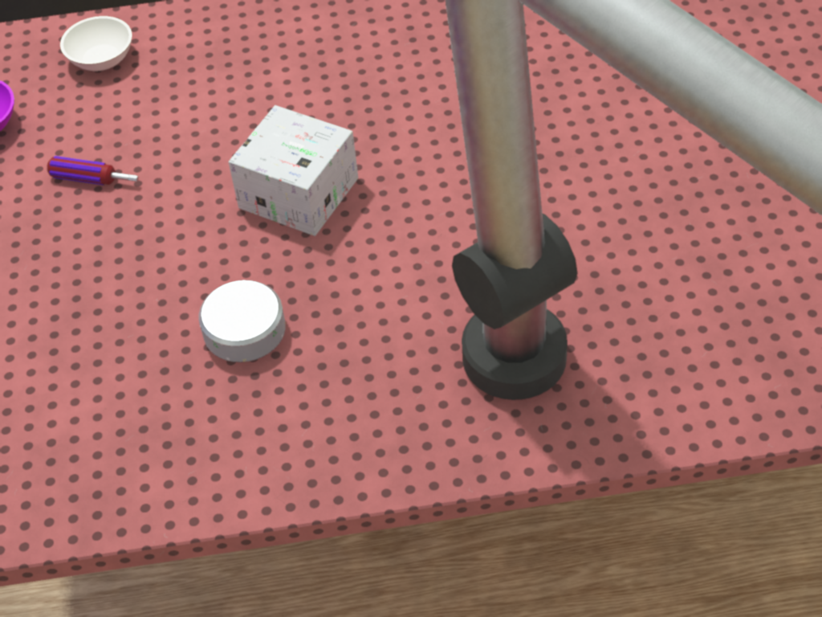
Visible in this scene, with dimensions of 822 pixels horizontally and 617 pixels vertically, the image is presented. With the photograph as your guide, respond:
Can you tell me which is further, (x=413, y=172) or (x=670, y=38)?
(x=413, y=172)

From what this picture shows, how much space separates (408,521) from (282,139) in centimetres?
45.1

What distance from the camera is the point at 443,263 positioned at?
1.506 m

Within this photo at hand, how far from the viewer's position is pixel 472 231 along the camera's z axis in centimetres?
153.2

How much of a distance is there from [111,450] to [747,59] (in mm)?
731

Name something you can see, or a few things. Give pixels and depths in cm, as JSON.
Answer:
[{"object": "box", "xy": [294, 169], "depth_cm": 150.3}, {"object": "screwdriver", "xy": [85, 171], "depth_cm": 159.5}]

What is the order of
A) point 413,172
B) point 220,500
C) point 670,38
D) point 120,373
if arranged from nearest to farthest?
point 670,38
point 220,500
point 120,373
point 413,172

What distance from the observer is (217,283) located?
1507mm

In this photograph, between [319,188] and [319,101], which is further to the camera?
[319,101]

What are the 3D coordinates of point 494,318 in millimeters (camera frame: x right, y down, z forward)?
(76, 9, 1298)

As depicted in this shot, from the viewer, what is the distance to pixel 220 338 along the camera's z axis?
1.416 metres

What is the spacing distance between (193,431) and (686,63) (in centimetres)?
64.7

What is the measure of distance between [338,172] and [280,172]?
7.0cm

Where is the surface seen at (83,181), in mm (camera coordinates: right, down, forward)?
(-371, -143, 1608)

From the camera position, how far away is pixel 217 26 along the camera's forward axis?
1.772 metres

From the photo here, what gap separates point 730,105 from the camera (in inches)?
37.73

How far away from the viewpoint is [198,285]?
150.6 centimetres

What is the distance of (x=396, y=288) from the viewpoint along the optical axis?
4.885ft
